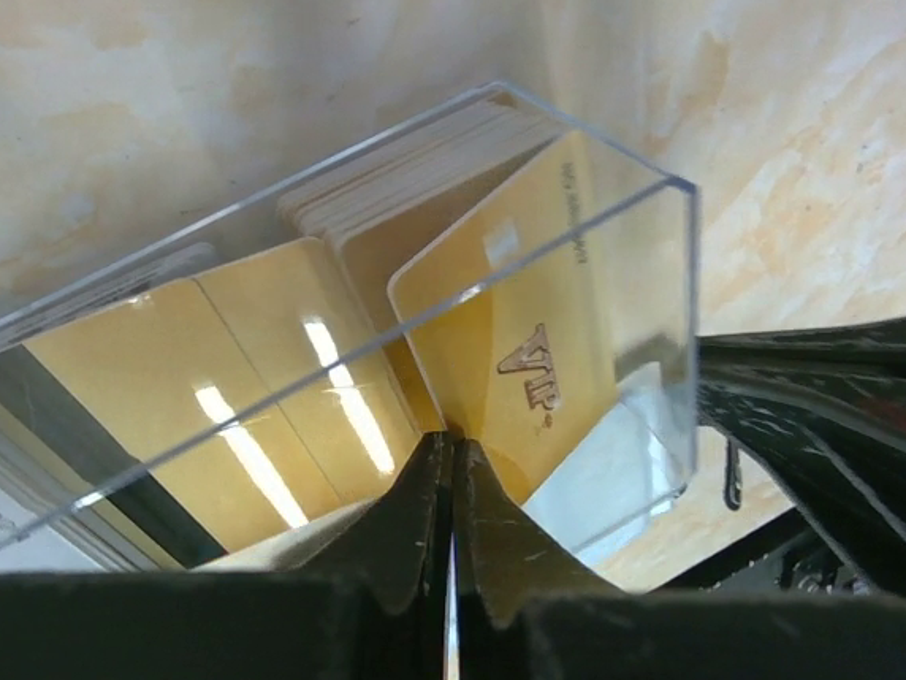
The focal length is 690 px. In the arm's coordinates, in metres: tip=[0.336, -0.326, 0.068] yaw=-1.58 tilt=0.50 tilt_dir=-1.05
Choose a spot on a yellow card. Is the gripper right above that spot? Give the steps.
Yellow card: at (515, 359)
Spot straight below the gripper: (400, 384)
Error right in the image ≈ 0.018 m
Error up in the image ≈ 0.016 m
Image right, in the arm's axes = (cos(yaw), sin(yaw)) = (cos(-1.58), sin(-1.58)) = (-0.009, -1.000)
Image up, in the arm's axes = (-sin(yaw), cos(yaw)) = (1.000, -0.009)
Move = error right × image right + error up × image up = 0.018 × (-0.009, -1.000) + 0.016 × (1.000, -0.009) = (0.016, -0.018) m
Goal = tip + move = (0.336, -0.326) + (0.016, -0.018) = (0.352, -0.344) m
Distance to move = √(0.016² + (-0.018)²) = 0.024 m
Lined up (within 0.02 m)? 0.024 ≥ 0.02, so no
